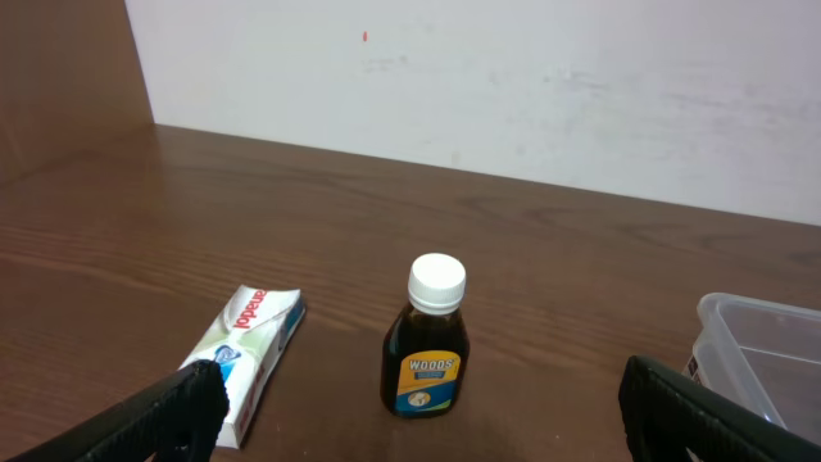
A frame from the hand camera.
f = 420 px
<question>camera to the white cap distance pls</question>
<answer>22.1 centimetres</answer>
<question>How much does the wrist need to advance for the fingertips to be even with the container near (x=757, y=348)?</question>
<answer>12.2 centimetres</answer>
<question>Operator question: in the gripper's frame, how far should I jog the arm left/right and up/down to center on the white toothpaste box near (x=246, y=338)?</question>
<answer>Left: 11.0 centimetres; down: 11.0 centimetres</answer>
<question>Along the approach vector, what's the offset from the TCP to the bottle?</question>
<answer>10.9 centimetres</answer>
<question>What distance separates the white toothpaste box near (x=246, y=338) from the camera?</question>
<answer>27.3 centimetres</answer>
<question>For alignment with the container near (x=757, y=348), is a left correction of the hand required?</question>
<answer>No</answer>
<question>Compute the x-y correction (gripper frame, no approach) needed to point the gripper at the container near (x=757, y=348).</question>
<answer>Right: 20.7 centimetres; down: 10.0 centimetres</answer>
